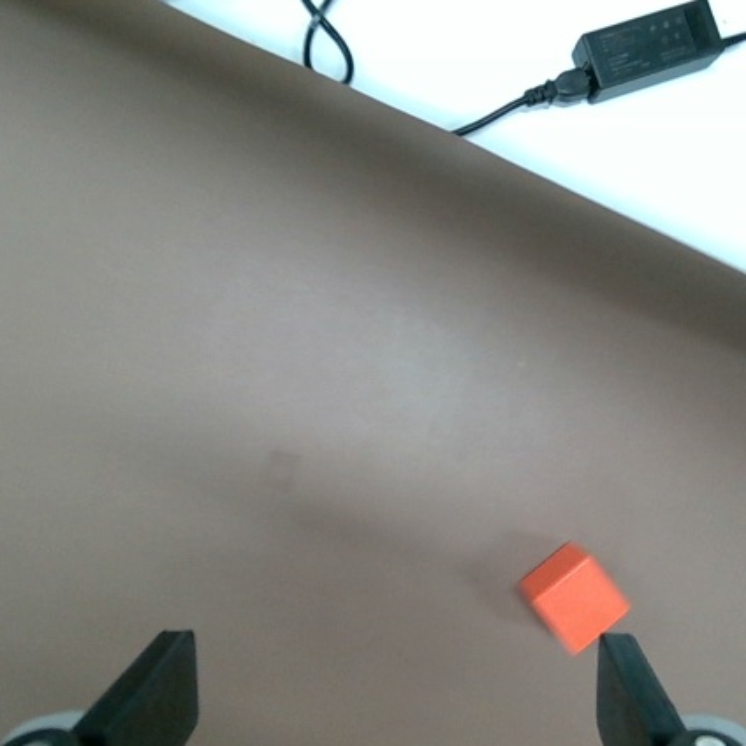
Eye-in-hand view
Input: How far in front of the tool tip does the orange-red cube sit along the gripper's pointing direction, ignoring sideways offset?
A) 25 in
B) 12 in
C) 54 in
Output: B) 12 in
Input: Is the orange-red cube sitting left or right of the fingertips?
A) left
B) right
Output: B) right
